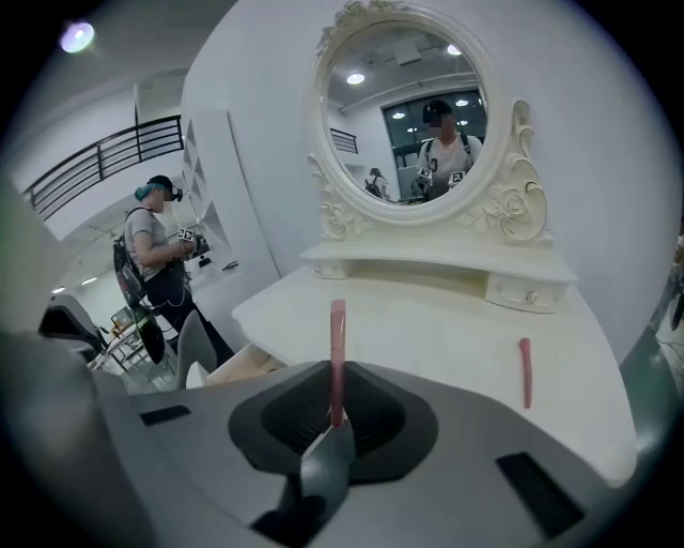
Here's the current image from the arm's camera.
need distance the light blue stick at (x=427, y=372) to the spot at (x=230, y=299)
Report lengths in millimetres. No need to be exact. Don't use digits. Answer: no light blue stick visible
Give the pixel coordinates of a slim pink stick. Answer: (x=338, y=348)
